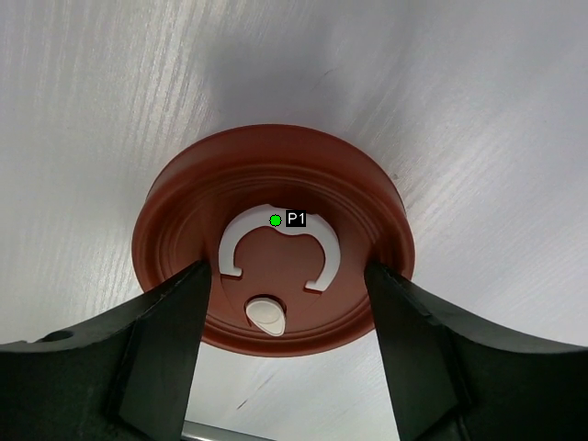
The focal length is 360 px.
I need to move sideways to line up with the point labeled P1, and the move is 0.005 m to the left.
